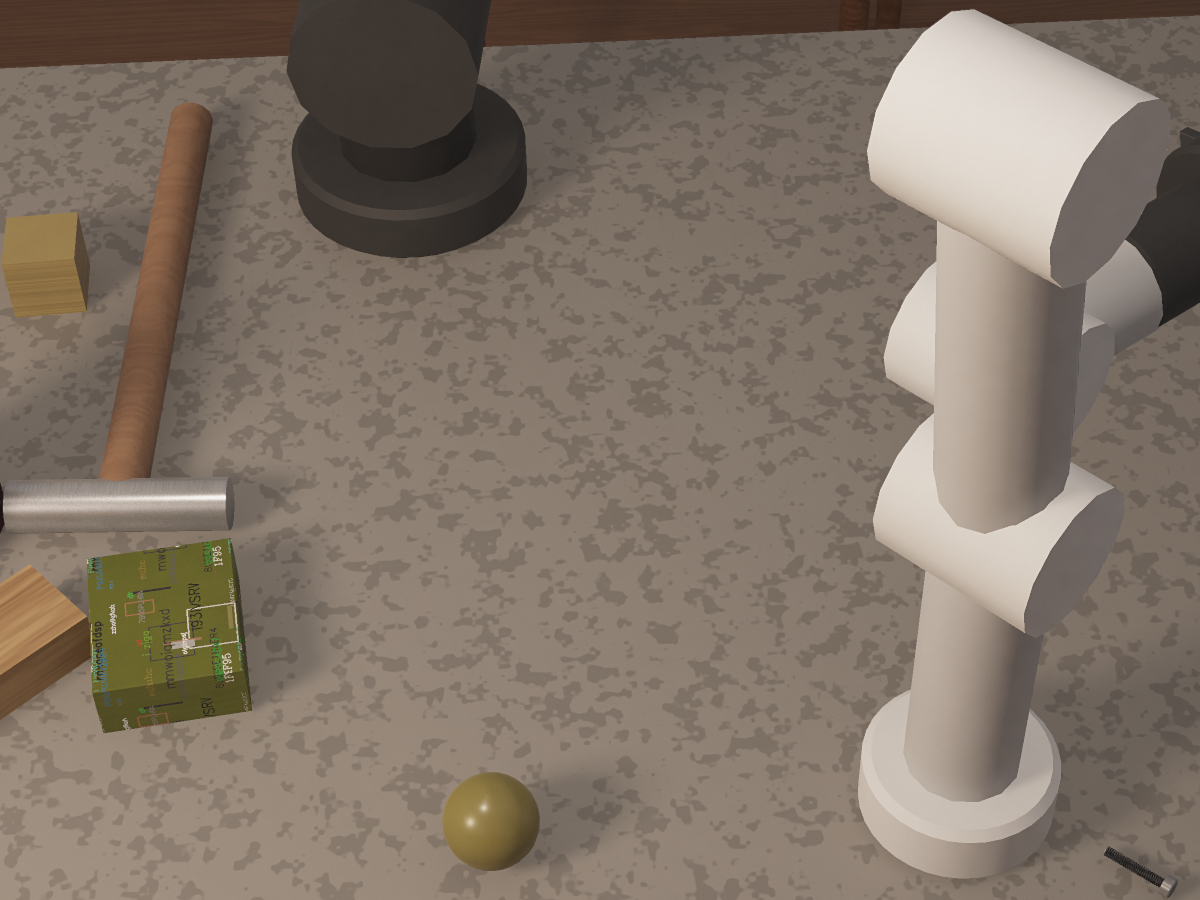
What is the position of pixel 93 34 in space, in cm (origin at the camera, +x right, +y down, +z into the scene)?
(-58.1, -47.7, 271.4)

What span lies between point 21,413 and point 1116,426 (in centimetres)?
57.2

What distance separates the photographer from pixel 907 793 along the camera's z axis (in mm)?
1025

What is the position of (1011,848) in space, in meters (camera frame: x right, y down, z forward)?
(0.178, 0.172, 1.022)

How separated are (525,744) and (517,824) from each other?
77mm

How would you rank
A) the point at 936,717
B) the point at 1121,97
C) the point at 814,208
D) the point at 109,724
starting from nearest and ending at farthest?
1. the point at 1121,97
2. the point at 936,717
3. the point at 109,724
4. the point at 814,208

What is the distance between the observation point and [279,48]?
2.689 meters

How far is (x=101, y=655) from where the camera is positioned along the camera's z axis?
109.1 centimetres

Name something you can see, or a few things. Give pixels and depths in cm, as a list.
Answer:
- cube (46,264): 127.2 cm
- hammer (142,383): 122.4 cm

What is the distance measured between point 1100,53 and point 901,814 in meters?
0.607

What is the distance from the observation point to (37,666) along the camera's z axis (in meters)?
1.105

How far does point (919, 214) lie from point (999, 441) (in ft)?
1.675

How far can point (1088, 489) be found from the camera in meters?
0.892

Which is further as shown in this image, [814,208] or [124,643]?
[814,208]

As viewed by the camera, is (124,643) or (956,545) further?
(124,643)

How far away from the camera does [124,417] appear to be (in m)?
1.206

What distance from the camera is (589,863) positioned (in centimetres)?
104.5

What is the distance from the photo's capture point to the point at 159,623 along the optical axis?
3.620 ft
